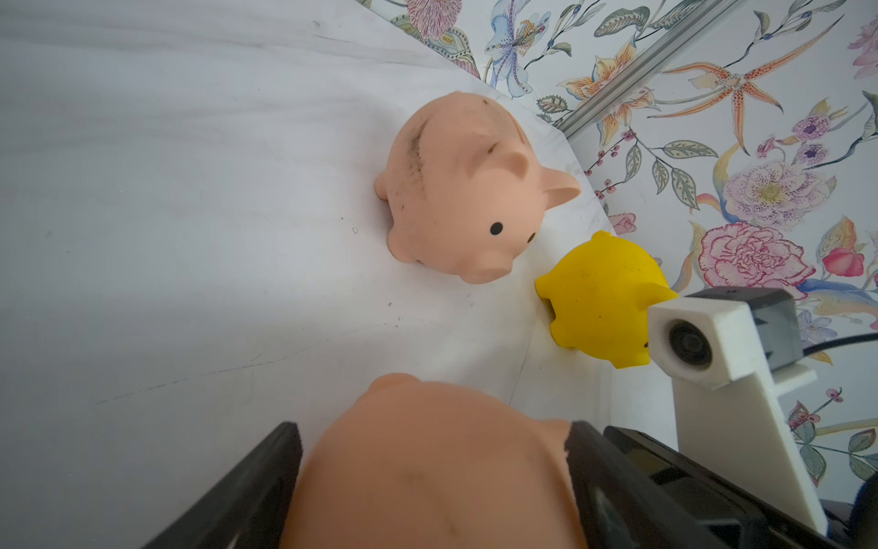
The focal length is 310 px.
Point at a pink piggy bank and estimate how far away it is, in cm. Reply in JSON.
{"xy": [464, 184], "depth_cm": 16.3}
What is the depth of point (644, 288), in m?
0.255
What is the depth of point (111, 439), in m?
0.103
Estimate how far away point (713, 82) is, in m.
0.581
